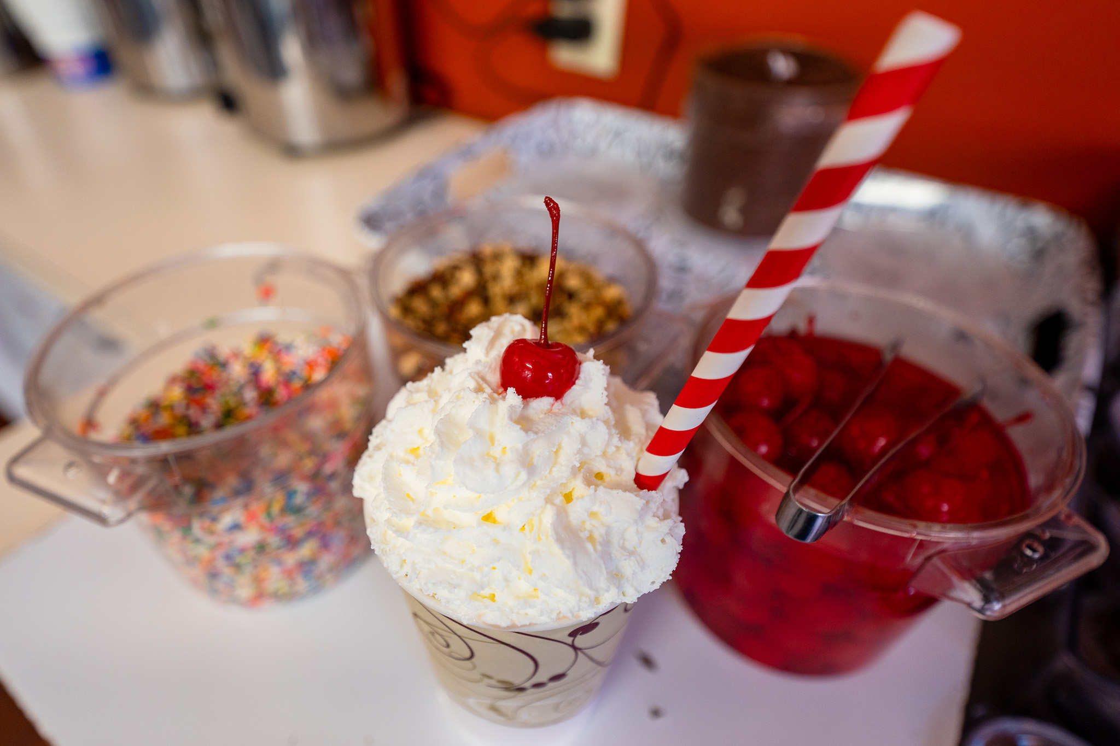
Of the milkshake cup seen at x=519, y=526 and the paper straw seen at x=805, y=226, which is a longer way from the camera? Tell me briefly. I'd go with the milkshake cup.
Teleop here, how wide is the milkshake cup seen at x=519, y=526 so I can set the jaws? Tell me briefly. Something like 8.9cm.
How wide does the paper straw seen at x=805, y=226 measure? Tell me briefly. Maybe 1.0cm.
